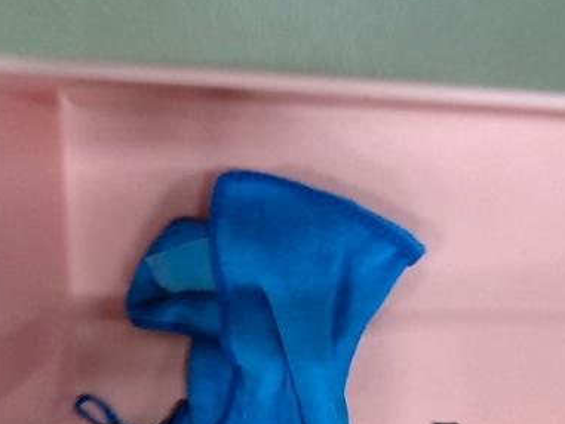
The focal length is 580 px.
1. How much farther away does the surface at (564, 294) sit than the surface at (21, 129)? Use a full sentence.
The depth gap between the surface at (21, 129) and the farther surface at (564, 294) is 0.054 m.
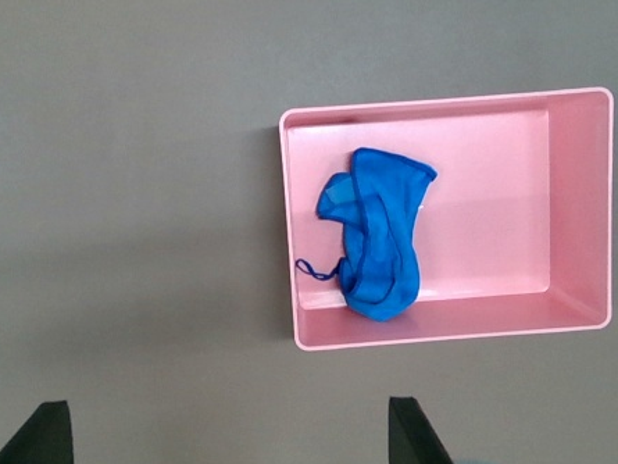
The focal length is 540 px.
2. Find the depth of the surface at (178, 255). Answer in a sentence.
The distance from the camera to the surface at (178, 255) comes out to 0.622 m.
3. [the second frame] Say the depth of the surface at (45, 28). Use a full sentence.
The distance from the camera to the surface at (45, 28) is 0.567 m.
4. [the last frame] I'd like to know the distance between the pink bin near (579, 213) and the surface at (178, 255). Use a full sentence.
A string stretched from the pink bin near (579, 213) to the surface at (178, 255) would measure 0.443 m.
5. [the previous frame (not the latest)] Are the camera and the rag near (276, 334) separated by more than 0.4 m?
Nope.
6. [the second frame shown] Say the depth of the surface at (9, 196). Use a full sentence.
From where the picture was taken, the surface at (9, 196) is about 0.595 m away.
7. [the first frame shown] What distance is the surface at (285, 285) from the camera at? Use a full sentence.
In camera coordinates, the surface at (285, 285) has a depth of 0.247 m.
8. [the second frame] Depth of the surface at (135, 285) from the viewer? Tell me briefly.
The depth at the surface at (135, 285) is 0.624 m.
